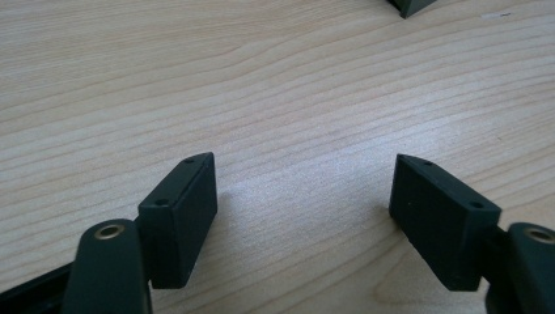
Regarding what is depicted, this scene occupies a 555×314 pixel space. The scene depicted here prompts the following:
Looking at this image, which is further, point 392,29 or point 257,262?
point 392,29

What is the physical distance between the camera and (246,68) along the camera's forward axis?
0.14m

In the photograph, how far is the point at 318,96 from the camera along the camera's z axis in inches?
5.36

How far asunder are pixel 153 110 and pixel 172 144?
22 mm

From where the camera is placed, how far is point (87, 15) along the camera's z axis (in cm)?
16.5

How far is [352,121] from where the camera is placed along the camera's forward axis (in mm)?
129

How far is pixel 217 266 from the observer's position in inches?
3.88

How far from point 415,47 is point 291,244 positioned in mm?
125

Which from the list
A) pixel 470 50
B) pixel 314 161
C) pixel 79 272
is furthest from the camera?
pixel 470 50

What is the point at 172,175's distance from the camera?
77 millimetres

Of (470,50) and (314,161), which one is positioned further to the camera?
(470,50)

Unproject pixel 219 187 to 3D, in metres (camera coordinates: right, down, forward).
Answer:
(-0.023, 0.012, 0.113)

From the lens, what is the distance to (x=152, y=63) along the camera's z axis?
0.15 m

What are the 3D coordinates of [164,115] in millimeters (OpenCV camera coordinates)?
(-52, -19, 130)

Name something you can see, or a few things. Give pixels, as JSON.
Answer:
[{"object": "basket", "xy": [410, 5]}]

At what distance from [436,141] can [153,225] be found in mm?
116

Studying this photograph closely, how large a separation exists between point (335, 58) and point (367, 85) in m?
0.02

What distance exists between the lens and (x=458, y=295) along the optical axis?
0.306 ft
